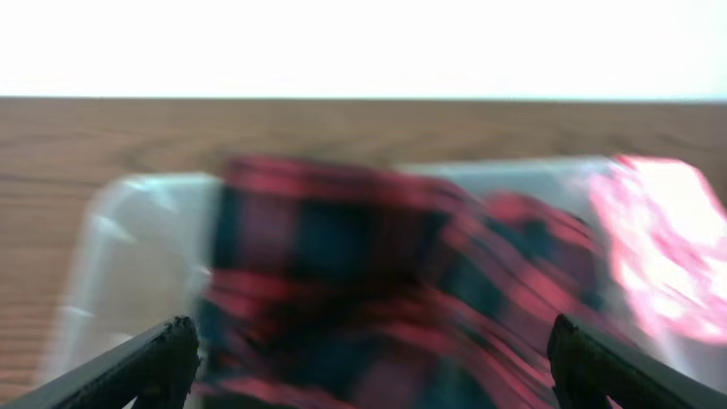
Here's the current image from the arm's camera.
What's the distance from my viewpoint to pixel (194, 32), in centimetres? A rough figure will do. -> 41
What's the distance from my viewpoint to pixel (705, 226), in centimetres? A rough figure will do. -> 39
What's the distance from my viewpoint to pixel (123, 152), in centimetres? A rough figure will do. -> 41
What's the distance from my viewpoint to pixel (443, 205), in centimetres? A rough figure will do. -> 27
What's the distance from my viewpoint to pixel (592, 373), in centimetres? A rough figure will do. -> 8
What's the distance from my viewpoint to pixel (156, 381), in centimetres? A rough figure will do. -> 8
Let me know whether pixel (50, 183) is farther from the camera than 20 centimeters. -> yes
